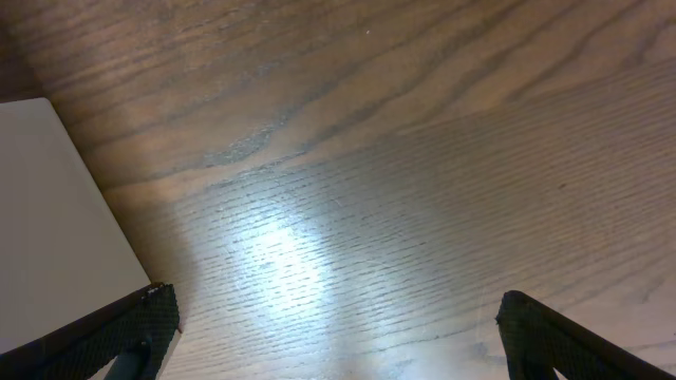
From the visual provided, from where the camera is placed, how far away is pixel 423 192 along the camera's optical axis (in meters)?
0.22

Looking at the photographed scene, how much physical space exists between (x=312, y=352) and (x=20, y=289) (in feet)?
0.61

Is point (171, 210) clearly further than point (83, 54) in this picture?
Yes

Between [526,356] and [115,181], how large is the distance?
9.13 inches

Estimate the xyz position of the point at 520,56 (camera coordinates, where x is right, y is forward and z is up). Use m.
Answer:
(0.105, 0.192, 0.075)

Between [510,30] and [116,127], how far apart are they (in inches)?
9.17

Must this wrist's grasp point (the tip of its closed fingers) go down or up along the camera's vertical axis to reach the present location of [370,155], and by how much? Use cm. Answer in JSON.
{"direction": "up", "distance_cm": 5.5}

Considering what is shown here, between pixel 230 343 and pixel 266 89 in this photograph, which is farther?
pixel 230 343

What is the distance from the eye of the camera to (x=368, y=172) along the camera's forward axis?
0.22 metres

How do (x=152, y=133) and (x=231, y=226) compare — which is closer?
(x=152, y=133)

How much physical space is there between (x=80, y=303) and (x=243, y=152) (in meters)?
0.12

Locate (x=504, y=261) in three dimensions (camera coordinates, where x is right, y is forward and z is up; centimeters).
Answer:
(11.9, 24.0, -5.1)

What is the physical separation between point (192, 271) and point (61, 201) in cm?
9.0

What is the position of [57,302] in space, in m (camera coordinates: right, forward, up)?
(-0.139, 0.170, -0.057)

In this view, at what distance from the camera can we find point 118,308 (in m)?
0.08

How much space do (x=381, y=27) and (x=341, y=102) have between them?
1.79 inches

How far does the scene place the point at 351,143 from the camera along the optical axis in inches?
8.21

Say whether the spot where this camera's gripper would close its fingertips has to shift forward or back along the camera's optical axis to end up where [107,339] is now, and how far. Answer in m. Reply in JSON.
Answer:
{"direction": "back", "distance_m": 0.025}

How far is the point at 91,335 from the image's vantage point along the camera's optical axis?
0.07 metres

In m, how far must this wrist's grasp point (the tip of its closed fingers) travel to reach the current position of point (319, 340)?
0.19

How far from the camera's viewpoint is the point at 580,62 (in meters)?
0.19

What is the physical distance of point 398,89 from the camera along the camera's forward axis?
197 mm

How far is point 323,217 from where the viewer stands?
0.23m

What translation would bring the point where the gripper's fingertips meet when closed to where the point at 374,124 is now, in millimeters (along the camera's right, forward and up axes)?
(24, 110, 73)

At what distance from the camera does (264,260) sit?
23.7cm

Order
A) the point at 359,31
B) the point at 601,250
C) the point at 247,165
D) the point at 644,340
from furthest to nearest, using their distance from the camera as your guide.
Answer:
the point at 644,340 → the point at 601,250 → the point at 247,165 → the point at 359,31

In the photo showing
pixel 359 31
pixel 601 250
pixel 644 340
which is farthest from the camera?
pixel 644 340
